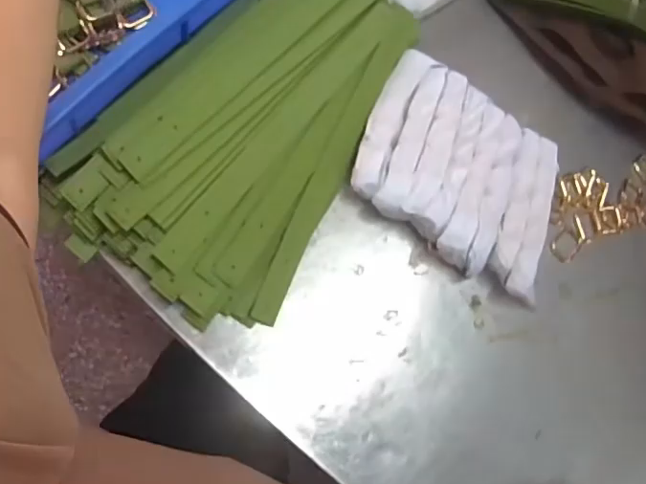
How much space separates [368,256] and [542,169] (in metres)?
0.188

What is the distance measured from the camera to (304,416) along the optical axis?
0.468 meters

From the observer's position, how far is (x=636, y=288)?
0.564 metres

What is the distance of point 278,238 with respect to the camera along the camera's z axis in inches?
19.16

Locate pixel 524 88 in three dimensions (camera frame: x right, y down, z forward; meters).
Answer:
(0.233, -0.167, 0.626)

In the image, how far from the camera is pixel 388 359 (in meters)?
0.497

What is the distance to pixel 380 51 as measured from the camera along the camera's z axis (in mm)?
533

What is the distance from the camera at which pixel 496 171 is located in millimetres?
522

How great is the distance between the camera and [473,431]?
496 mm

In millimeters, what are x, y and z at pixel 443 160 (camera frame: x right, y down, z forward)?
(108, -70, 511)

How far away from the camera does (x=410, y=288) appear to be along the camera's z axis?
51.7cm

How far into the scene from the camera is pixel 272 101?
49.4 centimetres

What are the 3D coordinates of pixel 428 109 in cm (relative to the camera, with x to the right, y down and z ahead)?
(9.9, -12.0, 52.8)
